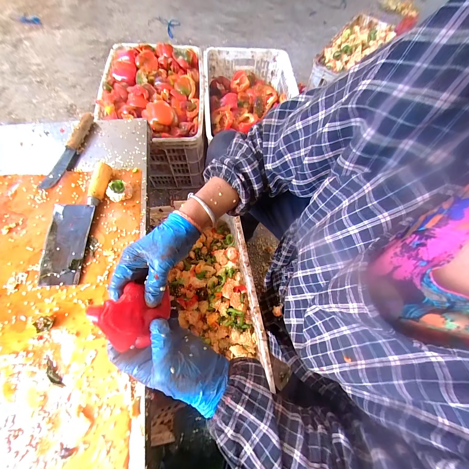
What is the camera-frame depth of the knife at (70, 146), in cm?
50.6
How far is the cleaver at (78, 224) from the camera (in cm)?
43.3
